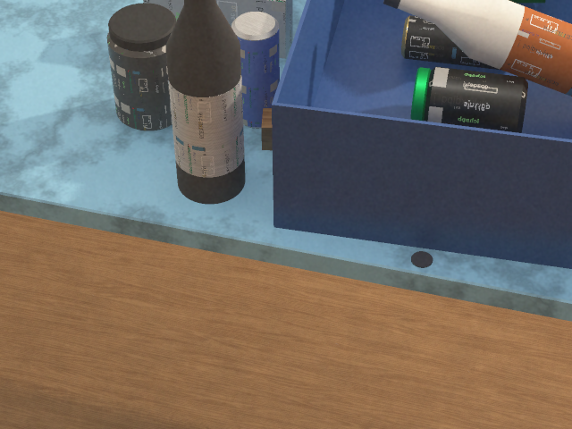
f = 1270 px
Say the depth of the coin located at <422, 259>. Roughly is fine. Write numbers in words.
One hundred thirty-three centimetres
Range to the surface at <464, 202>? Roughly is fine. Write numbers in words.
One hundred twenty-nine centimetres
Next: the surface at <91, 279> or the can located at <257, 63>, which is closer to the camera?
The can located at <257, 63>
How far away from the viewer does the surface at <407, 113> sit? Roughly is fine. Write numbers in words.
One hundred fifty centimetres
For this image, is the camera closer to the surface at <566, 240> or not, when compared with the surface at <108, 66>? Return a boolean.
True
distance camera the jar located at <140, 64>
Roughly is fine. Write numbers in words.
One hundred forty-one centimetres
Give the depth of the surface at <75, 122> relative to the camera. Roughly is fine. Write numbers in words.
One hundred fifty centimetres
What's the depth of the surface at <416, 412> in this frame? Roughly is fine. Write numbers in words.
Two hundred thirty-six centimetres
